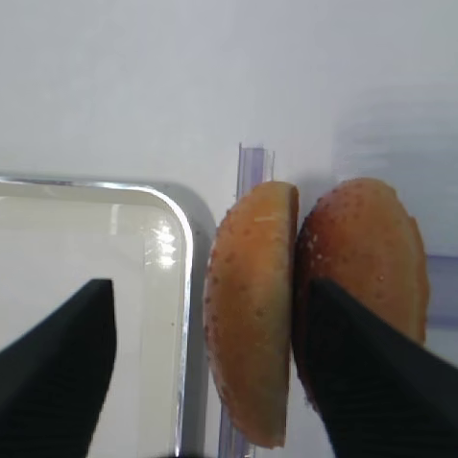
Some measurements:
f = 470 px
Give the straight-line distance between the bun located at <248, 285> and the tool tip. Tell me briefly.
17 millimeters from the fingertips.
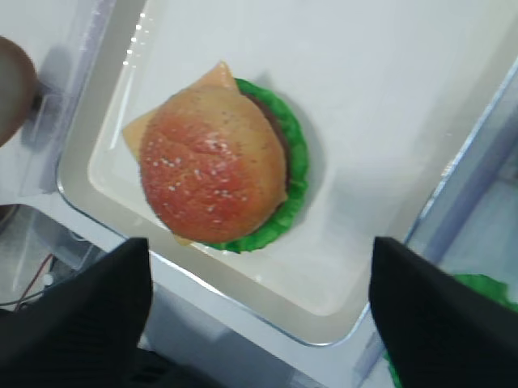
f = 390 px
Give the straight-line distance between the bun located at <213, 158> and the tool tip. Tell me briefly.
98 millimeters from the fingertips.
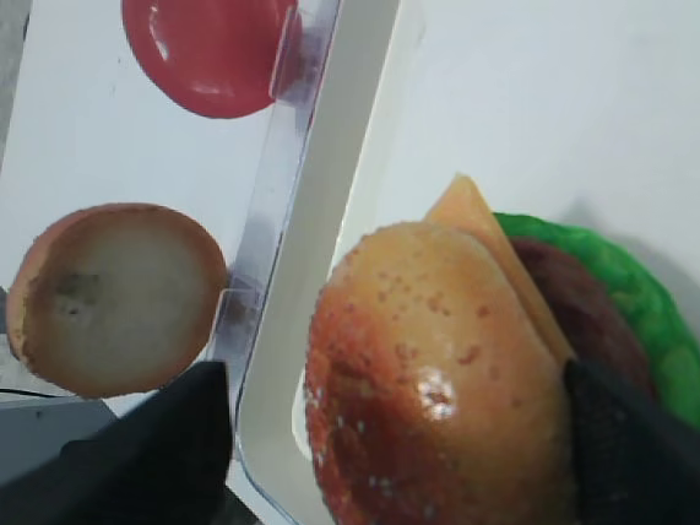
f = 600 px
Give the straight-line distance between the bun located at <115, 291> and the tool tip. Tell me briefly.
196 millimeters from the fingertips.
